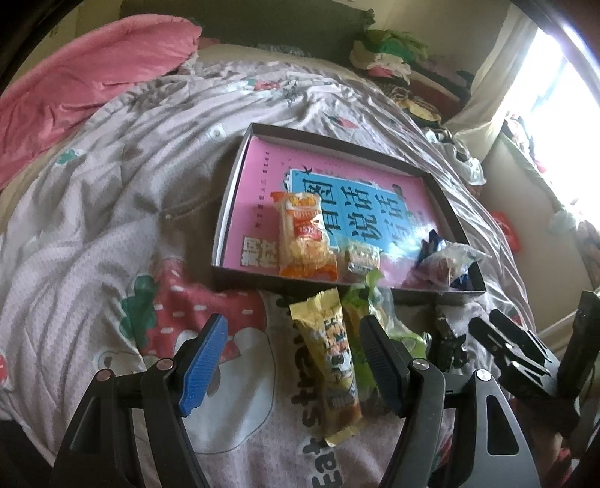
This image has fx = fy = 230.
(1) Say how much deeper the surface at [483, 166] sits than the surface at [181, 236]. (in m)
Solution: About 1.038 m further away.
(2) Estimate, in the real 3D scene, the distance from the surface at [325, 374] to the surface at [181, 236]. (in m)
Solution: Estimated: 0.159 m.
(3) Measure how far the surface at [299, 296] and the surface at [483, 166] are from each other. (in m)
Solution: Somewhere around 1.916 m.
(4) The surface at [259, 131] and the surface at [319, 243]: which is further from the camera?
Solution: My answer is the surface at [259, 131].
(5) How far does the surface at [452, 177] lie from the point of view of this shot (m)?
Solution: About 0.443 m.
